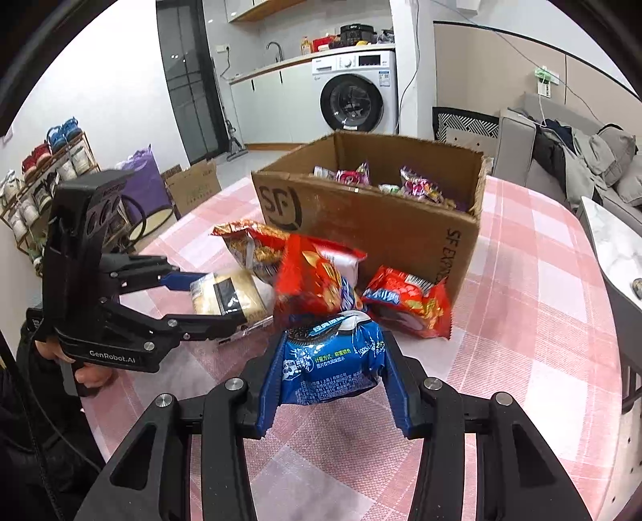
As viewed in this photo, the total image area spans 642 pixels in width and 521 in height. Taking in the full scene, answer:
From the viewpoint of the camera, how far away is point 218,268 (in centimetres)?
28.3

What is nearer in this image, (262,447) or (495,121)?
(262,447)

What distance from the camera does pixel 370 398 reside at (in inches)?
6.41

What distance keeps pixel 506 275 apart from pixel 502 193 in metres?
0.24

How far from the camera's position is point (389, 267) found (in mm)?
189

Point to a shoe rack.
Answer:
[44,176]

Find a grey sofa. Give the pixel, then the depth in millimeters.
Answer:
(517, 144), 907 millimeters

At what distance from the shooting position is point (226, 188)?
18.33 inches

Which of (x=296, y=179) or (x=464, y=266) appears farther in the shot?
(x=296, y=179)

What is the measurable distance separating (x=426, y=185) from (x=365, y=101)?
6.452ft

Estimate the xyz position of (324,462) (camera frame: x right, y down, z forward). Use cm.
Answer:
(-0.5, 12.4, 13.2)

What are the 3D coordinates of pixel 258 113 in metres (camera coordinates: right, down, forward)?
(-0.868, -1.933, 2.331)

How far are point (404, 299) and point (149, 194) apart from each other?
1.59 m

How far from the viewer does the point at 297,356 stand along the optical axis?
0.336 feet

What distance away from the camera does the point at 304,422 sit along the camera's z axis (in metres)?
0.15

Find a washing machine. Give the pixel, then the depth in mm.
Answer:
(356, 95), 1668 mm

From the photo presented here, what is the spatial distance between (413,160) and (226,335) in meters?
0.28

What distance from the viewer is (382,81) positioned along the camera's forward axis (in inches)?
54.59

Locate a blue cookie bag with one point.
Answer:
(331, 369)

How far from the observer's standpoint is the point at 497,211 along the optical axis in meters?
0.32

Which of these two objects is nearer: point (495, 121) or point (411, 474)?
point (411, 474)
